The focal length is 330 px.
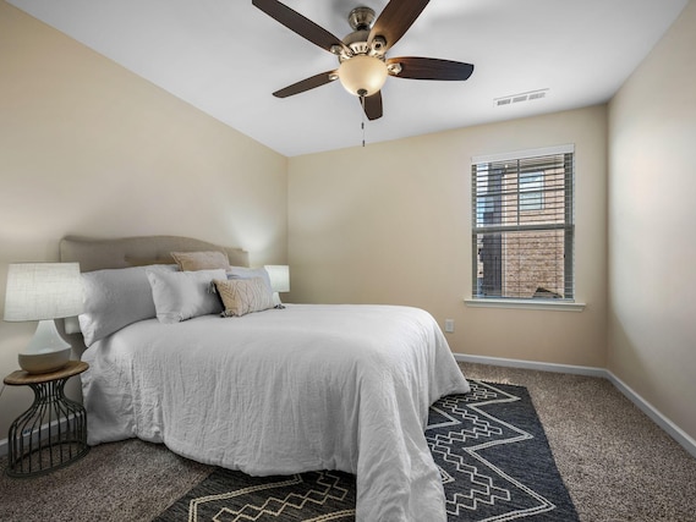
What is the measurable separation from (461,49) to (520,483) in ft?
8.56

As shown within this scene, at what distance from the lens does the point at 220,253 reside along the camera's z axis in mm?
2989

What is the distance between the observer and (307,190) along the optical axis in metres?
4.41

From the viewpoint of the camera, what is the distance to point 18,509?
1446 mm

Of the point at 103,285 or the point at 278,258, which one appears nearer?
the point at 103,285

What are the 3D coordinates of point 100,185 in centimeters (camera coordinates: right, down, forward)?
(-175, -54, 234)

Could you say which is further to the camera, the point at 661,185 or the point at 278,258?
the point at 278,258

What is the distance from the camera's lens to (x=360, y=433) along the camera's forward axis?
4.44 ft

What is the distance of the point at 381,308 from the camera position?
100 inches

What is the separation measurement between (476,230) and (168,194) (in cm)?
304

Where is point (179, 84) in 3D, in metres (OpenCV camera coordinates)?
(-1.39, -1.45, 2.73)

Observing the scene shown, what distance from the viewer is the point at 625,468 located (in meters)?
1.69

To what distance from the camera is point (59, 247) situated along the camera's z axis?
2.11m

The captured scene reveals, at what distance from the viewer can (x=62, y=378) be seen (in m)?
1.73

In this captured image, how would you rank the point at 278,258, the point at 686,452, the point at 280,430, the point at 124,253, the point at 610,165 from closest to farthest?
the point at 280,430
the point at 686,452
the point at 124,253
the point at 610,165
the point at 278,258

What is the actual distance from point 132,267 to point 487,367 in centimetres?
334

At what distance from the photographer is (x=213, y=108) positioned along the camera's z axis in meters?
3.12

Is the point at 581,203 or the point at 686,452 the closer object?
the point at 686,452

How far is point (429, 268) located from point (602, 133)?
2.04 m

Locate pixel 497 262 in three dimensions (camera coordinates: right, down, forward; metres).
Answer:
(1.60, 0.01, 3.52)

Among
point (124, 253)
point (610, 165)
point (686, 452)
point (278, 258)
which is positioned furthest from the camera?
point (278, 258)

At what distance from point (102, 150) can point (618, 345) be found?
14.3 ft

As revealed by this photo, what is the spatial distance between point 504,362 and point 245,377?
2.85 meters
